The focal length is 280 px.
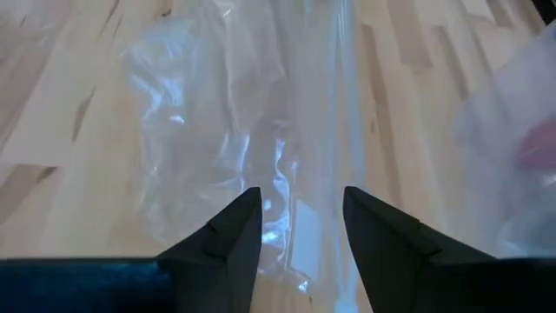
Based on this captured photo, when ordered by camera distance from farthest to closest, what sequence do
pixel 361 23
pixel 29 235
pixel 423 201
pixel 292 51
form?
1. pixel 361 23
2. pixel 292 51
3. pixel 423 201
4. pixel 29 235

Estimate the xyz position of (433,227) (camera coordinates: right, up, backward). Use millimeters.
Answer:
(135, -62, -242)

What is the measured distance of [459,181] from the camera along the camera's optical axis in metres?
0.270

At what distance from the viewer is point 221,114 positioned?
0.252 metres

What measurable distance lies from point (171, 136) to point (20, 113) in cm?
11.4

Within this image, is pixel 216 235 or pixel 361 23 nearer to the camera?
pixel 216 235

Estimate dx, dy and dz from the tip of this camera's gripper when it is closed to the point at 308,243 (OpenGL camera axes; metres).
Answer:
(0.013, -0.049, -0.107)

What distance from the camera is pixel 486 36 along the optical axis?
0.385 meters

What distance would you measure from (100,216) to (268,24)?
0.817 ft

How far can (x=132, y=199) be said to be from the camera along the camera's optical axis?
8.07 inches

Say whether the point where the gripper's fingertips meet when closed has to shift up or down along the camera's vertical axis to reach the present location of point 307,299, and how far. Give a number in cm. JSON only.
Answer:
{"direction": "down", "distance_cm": 8.2}

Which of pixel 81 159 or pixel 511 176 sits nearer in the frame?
pixel 81 159

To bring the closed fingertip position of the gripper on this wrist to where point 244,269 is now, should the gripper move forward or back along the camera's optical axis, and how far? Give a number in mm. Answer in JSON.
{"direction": "back", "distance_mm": 33}

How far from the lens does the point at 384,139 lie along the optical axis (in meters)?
0.275

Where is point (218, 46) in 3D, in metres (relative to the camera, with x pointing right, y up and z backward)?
(-0.060, 0.110, -0.285)

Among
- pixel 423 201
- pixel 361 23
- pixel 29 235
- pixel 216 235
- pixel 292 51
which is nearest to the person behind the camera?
pixel 216 235

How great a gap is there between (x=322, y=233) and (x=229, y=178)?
85 millimetres

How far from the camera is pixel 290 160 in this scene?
245mm

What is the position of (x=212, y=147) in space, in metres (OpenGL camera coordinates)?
(-0.054, 0.007, -0.236)

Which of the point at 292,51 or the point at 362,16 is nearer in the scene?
the point at 292,51

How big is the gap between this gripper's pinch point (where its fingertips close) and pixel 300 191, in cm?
12.5

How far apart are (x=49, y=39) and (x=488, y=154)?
0.437m

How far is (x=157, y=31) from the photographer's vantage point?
27.8 centimetres

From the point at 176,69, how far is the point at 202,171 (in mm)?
107

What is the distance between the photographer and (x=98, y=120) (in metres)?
0.227

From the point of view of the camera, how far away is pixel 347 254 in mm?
217
